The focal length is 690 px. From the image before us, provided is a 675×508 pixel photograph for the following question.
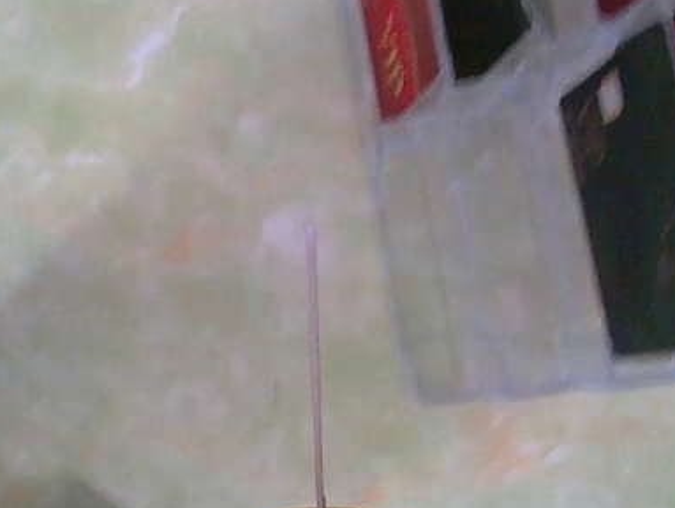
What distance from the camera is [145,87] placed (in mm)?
290

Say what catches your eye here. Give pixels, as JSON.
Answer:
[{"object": "credit card", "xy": [314, 364]}]

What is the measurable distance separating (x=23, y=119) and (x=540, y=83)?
0.212 m

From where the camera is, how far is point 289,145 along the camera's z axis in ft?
0.921

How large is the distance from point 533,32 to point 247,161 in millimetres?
122

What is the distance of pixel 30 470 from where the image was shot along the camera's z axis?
0.268 metres

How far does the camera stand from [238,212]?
278 mm

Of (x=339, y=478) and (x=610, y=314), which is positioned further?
(x=339, y=478)

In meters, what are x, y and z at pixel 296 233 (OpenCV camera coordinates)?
(-0.016, -0.008, 0.275)

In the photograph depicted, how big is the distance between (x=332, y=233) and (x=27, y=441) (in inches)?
5.88

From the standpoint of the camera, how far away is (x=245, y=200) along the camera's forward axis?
0.279 metres

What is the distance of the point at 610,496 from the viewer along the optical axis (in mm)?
251

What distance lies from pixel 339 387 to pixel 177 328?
0.069 metres

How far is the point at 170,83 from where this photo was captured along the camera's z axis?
0.948ft

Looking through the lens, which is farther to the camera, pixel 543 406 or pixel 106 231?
pixel 106 231

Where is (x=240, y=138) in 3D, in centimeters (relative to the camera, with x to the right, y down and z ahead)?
(-4.0, -4.7, 28.3)

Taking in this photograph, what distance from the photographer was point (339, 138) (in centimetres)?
28.0
